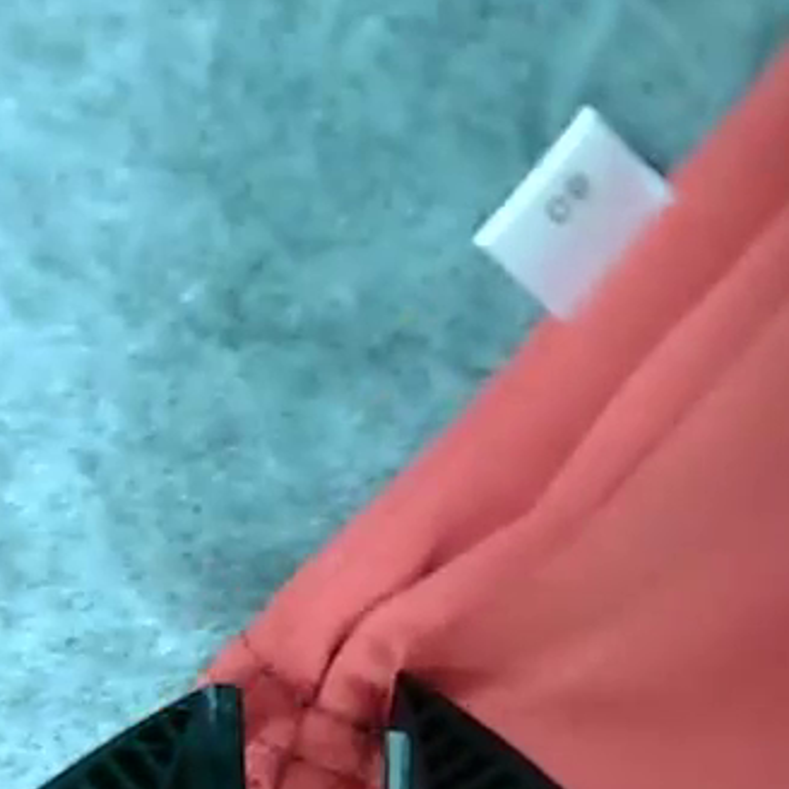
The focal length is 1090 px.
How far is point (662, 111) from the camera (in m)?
0.104
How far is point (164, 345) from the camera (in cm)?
11.4
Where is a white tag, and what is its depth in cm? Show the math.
Location: (571, 208)
Endpoints: (528, 173), (621, 253)
Size in pixels = √((621 - 528)² + (253 - 173)²) = 123 px
Actual size ≈ 1.3 cm
Depth = focal length × actual size / size in pixels = 1090 × 1.3 / 123 = 11.5 cm
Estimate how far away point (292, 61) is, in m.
0.102
